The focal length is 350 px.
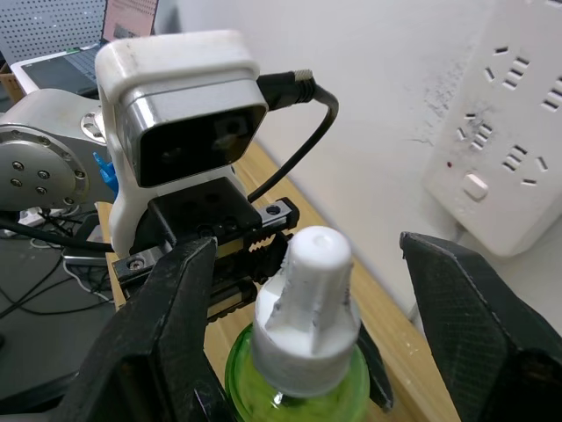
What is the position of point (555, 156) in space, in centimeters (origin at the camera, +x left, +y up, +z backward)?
(-13.7, 2.7, -16.9)

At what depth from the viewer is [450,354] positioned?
0.075 metres

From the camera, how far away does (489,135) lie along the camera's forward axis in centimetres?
19.9

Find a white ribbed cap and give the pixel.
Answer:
(312, 300)

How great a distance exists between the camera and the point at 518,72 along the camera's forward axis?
0.578ft

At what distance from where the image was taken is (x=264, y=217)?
0.149 metres

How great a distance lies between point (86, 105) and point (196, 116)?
0.534ft

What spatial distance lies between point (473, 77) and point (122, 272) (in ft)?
0.701

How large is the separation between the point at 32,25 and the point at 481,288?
1.223 metres

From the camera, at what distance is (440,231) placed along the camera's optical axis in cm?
30.4

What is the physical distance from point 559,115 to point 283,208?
0.469 ft

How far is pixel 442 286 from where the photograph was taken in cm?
8.0

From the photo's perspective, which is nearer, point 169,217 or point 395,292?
point 169,217

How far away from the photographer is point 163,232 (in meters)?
0.139

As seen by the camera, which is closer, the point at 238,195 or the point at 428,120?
the point at 238,195

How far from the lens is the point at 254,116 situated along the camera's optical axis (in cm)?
11.1

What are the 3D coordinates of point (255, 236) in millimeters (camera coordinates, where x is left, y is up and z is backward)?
(11, -11, -144)

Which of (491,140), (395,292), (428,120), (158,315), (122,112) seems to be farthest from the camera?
(395,292)
